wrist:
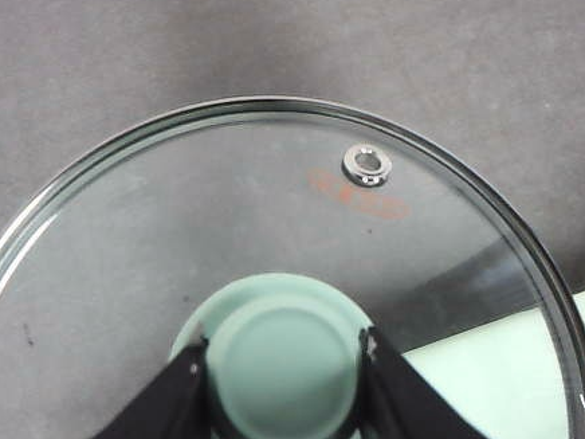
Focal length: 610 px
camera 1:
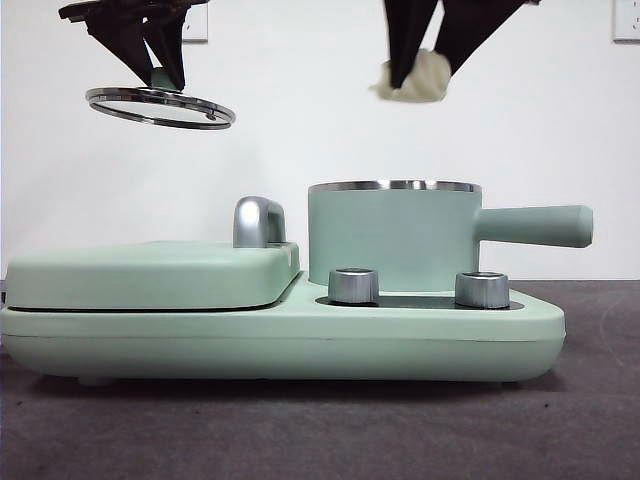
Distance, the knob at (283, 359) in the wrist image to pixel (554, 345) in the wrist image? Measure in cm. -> 8.1 cm.
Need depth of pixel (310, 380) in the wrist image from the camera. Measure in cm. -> 10.5 cm.
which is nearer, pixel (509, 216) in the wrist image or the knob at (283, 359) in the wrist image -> The knob at (283, 359) in the wrist image.
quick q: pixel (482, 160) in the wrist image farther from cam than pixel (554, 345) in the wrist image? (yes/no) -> Yes.
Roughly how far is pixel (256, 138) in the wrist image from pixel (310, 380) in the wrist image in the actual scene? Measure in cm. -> 8.0 cm.
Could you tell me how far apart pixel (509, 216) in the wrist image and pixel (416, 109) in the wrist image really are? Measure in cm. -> 28.3 cm.
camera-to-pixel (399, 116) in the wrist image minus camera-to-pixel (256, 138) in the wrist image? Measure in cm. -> 26.6 cm.
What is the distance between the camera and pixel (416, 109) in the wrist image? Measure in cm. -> 43.4 cm.
